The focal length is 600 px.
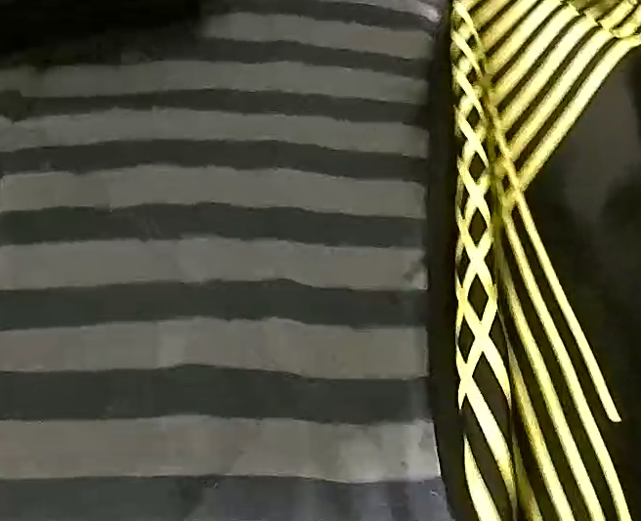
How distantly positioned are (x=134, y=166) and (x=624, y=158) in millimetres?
140

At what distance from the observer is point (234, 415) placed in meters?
0.12

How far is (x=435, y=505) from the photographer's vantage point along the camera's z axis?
11.7 cm

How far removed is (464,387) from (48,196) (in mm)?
115

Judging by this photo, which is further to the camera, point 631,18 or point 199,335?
point 631,18

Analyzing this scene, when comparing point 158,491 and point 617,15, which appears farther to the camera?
point 617,15

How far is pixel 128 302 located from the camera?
133 mm

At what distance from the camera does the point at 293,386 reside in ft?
0.42

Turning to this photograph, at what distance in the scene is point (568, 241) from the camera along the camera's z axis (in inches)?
5.77

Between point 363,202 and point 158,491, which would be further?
point 363,202

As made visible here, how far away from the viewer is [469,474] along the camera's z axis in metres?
0.12

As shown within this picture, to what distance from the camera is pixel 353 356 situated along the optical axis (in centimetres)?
13.4

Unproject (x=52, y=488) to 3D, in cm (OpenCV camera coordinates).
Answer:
(-5.8, 4.1, 10.9)

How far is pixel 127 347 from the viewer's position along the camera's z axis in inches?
5.02

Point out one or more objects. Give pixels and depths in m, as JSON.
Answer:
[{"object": "striped duvet", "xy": [58, 356], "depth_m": 0.124}]

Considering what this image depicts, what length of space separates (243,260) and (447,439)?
0.207ft

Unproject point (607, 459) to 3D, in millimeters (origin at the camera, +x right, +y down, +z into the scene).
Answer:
(64, 44, 118)

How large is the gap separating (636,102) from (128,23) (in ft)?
0.56
